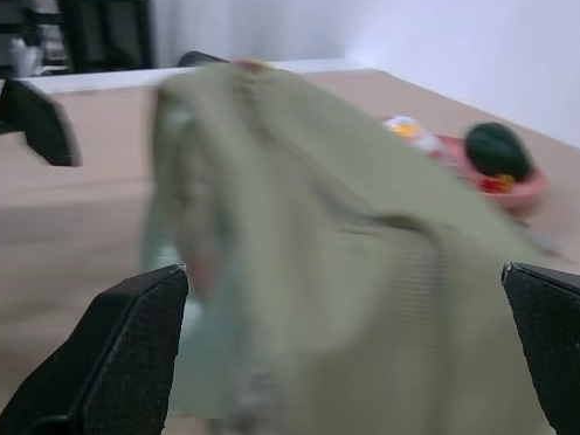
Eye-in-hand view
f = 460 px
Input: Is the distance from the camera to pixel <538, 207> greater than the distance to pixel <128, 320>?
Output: Yes
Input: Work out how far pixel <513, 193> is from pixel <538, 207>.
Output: 3.3 cm
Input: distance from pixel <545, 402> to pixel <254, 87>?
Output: 16.8 cm
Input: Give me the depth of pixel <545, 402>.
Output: 8.4 cm
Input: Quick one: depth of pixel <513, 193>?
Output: 47.1 cm
